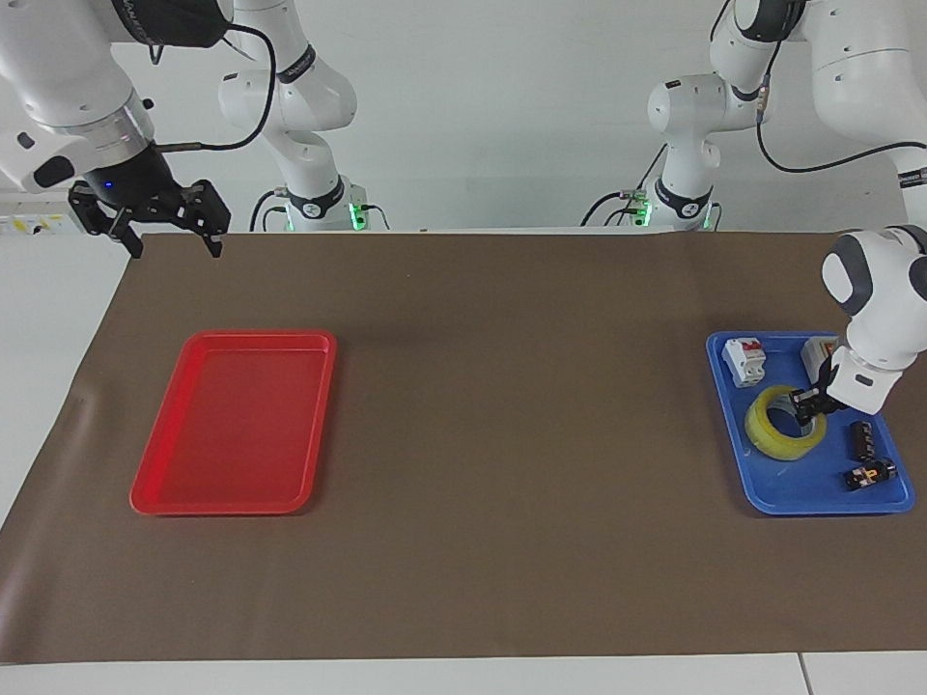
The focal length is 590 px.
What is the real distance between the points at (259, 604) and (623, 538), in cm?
52.2
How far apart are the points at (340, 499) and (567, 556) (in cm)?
35.1
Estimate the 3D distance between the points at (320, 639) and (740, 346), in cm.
78.6
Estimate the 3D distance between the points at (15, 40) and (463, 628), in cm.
77.3
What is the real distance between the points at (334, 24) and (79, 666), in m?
1.427
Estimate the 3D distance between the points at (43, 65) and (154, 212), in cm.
18.6
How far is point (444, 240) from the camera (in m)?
1.238
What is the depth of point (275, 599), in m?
0.820
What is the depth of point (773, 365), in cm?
105.2
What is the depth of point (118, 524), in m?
0.875
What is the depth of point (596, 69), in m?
1.612
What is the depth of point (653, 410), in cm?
100.9
